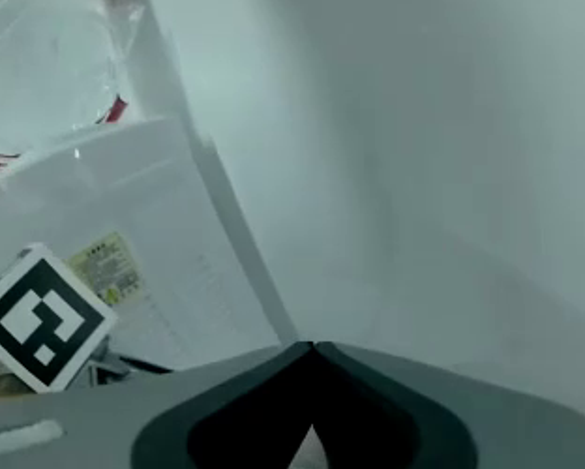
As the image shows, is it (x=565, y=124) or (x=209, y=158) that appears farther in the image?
(x=209, y=158)

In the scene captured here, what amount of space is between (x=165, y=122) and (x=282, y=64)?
0.152 m

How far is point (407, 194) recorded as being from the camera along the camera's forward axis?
24.4 centimetres

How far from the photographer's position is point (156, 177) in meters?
0.298

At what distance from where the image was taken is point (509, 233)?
0.682 ft

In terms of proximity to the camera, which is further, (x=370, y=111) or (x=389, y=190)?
(x=389, y=190)

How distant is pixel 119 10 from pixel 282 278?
1.428 ft

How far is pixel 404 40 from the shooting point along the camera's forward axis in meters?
0.176

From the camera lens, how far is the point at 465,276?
254 millimetres

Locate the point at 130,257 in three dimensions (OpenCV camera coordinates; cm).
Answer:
(-16.9, 2.6, 28.0)

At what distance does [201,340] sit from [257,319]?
9.3cm

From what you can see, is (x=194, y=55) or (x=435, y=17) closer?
(x=435, y=17)

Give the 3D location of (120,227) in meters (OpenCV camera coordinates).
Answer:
(-0.175, -0.005, 0.271)

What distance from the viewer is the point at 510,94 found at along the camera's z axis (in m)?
0.155

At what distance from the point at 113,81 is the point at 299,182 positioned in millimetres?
275

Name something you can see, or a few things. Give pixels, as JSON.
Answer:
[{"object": "container", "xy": [21, 15]}]

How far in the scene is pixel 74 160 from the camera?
232 millimetres

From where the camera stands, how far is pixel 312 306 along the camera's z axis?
41.9 cm
